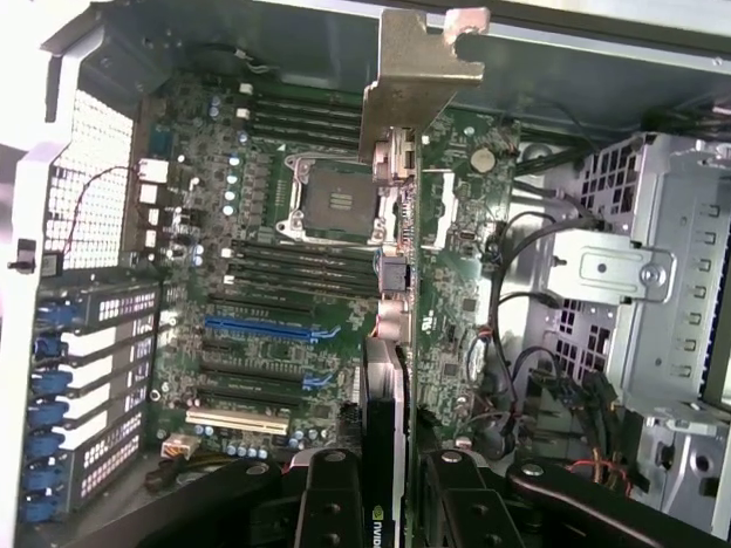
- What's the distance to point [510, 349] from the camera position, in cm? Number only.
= 40.9
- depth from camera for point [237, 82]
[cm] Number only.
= 38.4
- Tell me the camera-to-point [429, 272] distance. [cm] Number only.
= 39.6
